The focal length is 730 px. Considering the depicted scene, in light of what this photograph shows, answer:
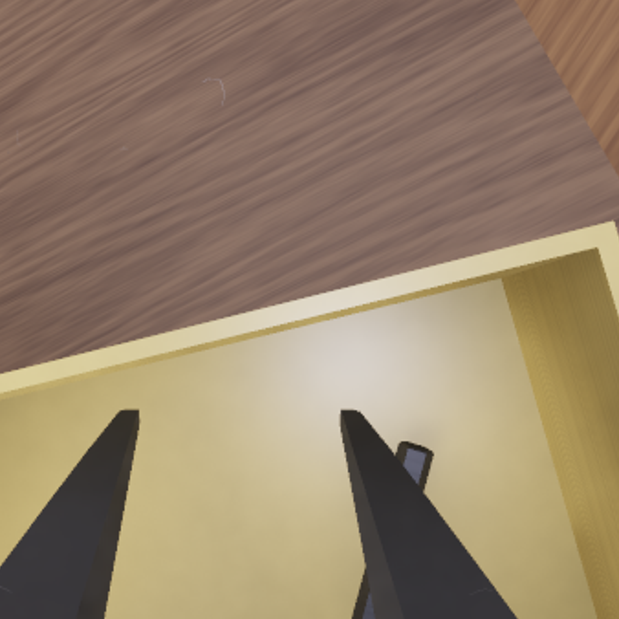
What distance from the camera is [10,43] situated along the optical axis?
0.206 metres

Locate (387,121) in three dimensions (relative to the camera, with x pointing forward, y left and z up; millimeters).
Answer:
(196, -20, 50)

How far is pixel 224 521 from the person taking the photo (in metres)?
0.195

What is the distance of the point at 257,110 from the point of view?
0.653 ft

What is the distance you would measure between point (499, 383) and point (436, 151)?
2.42 inches

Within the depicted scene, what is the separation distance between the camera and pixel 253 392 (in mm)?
195

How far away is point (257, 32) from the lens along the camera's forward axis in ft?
0.653

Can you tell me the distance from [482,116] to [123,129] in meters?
0.098

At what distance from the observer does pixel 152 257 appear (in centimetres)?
20.1

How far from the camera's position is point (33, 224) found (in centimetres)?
20.4

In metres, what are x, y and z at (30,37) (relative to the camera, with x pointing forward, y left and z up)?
(0.205, 0.082, 0.080)

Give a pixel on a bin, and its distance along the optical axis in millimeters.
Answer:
(249, 532), 195 millimeters

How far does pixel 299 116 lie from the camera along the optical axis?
19.8 centimetres
